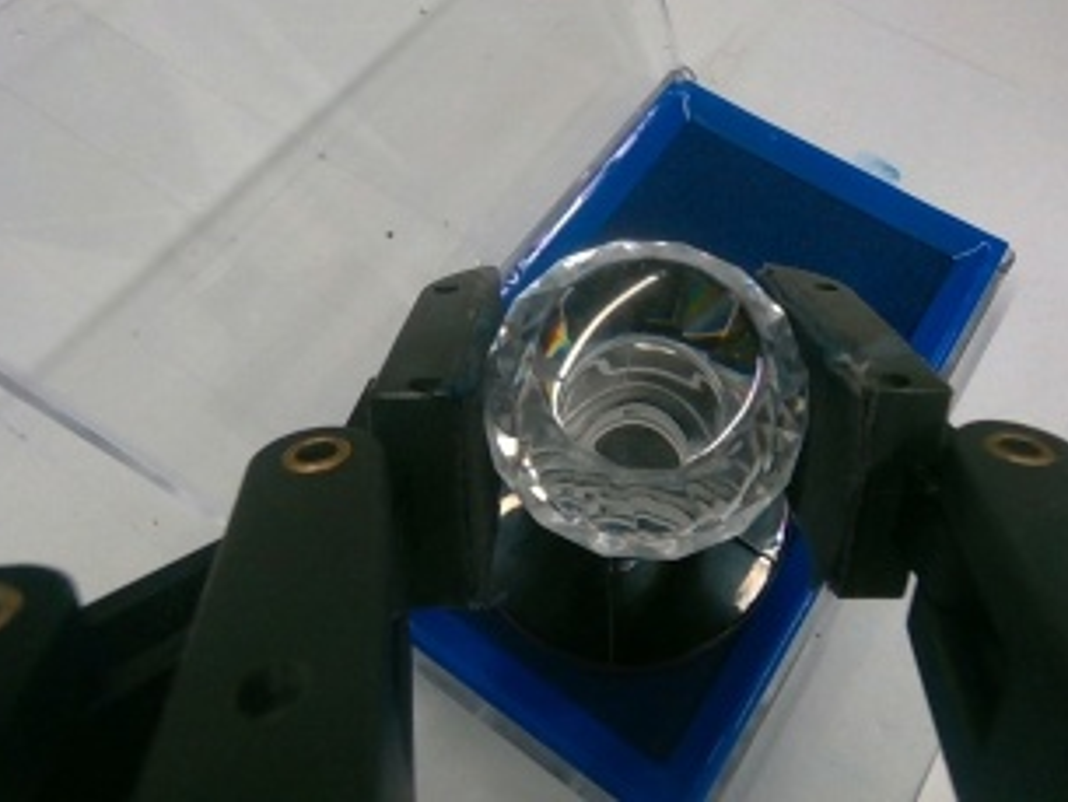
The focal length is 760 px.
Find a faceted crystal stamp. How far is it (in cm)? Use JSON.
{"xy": [646, 397], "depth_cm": 9.7}
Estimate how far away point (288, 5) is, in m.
0.21
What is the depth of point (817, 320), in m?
0.09
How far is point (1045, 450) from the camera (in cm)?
7.6
